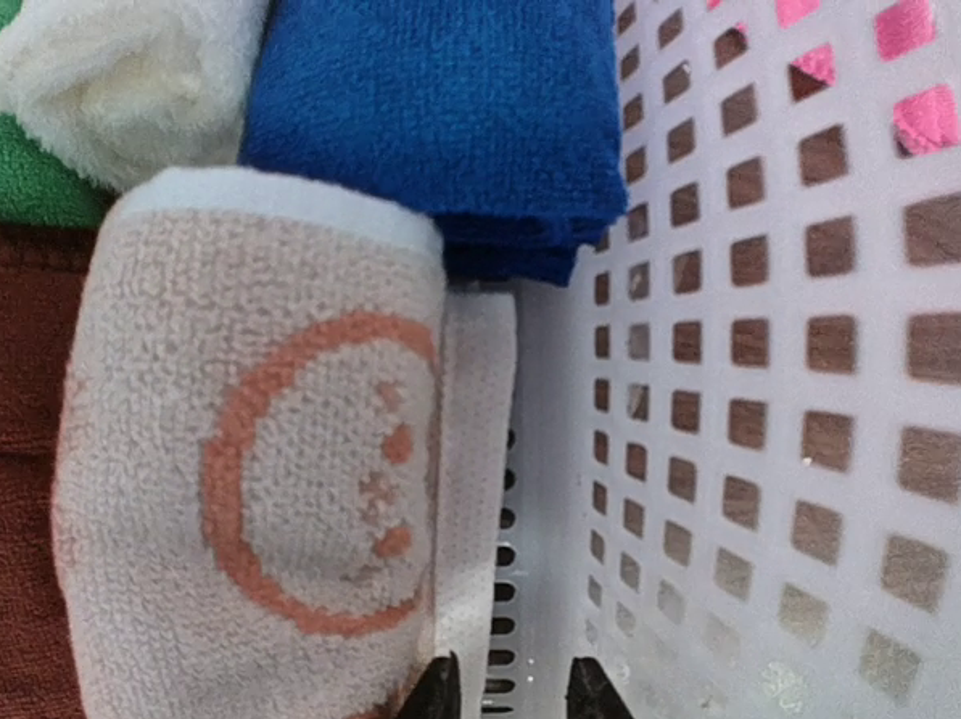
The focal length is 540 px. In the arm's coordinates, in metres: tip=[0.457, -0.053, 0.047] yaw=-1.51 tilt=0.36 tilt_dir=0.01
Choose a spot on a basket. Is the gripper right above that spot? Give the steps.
Basket: pixel (757, 513)
Going straight down, the gripper lands at: (510, 600)
Gap right in the picture ≈ 0.030 m
Gap up in the picture ≈ 0.040 m
Picture right, in the arm's axes = (cos(yaw), sin(yaw)) = (cos(-1.51), sin(-1.51)) = (0.061, -0.998)
Picture up, in the arm's axes = (-sin(yaw), cos(yaw)) = (0.998, 0.061)
Move = gap right · picture right + gap up · picture up = 0.030 · (0.061, -0.998) + 0.040 · (0.998, 0.061) = (0.042, -0.027) m
New position = tip + move = (0.457, -0.053) + (0.042, -0.027) = (0.499, -0.080) m
Length of the move = √(0.042² + (-0.027)²) = 0.050 m
Lined up (within 0.02 m)? 0.050 ≥ 0.02, so no
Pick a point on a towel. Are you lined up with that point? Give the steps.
Towel: pixel (245, 483)
Going straight down, the gripper lands at: (510, 600)
Gap right in the picture ≈ -0.031 m
Gap up in the picture ≈ 0.046 m
Picture right, in the arm's axes = (cos(yaw), sin(yaw)) = (cos(-1.51), sin(-1.51)) = (0.061, -0.998)
Picture up, in the arm's axes = (-sin(yaw), cos(yaw)) = (0.998, 0.061)
Move = gap right · picture right + gap up · picture up = -0.031 · (0.061, -0.998) + 0.046 · (0.998, 0.061) = (0.044, 0.034) m
New position = tip + move = (0.457, -0.053) + (0.044, 0.034) = (0.501, -0.019) m
Length of the move = √(0.044² + 0.034²) = 0.056 m
Lined up (within 0.02 m)? 0.056 ≥ 0.02, so no
